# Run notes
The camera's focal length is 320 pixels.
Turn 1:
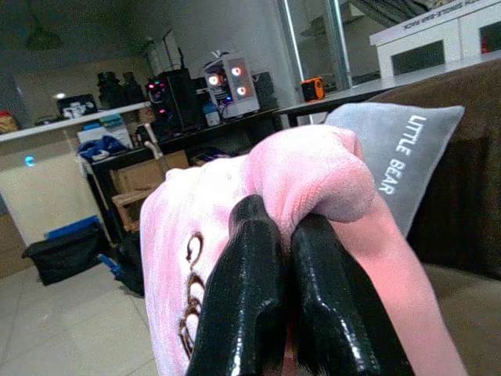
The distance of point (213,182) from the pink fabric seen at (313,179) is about three inches.
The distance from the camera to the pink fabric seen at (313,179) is three inches.
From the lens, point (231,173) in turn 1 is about five inches away.
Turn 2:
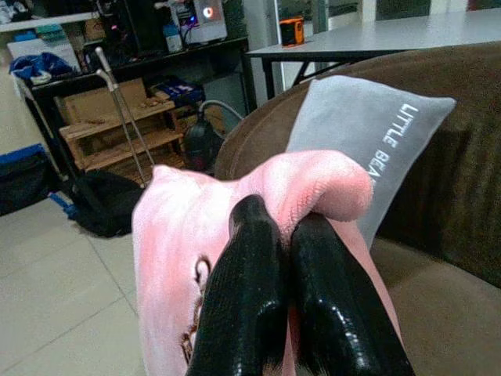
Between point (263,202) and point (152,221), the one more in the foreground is point (263,202).
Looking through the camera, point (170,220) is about seven inches away.
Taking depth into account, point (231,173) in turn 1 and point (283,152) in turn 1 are two inches apart.
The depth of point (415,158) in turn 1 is twenty-one inches.
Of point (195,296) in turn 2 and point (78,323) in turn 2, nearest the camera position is point (195,296) in turn 2.
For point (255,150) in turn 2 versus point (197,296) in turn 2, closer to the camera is point (197,296) in turn 2.
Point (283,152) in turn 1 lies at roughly four inches from the camera.
